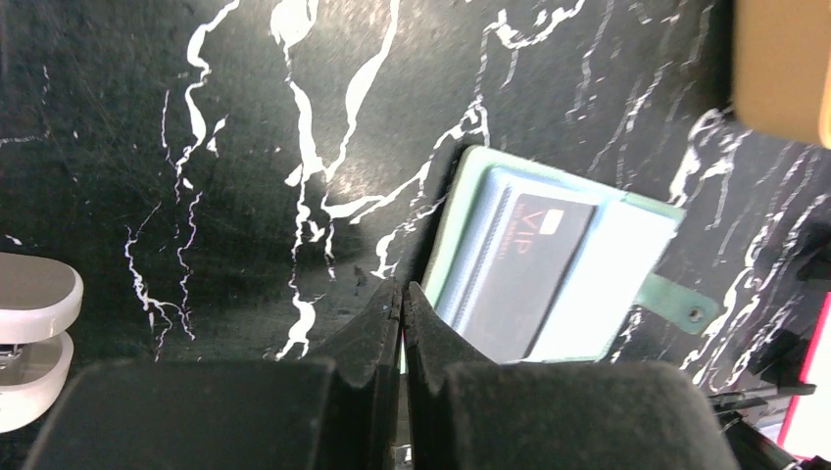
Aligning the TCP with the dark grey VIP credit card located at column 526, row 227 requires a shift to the right.
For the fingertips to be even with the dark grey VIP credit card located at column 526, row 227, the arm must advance 33 millimetres.
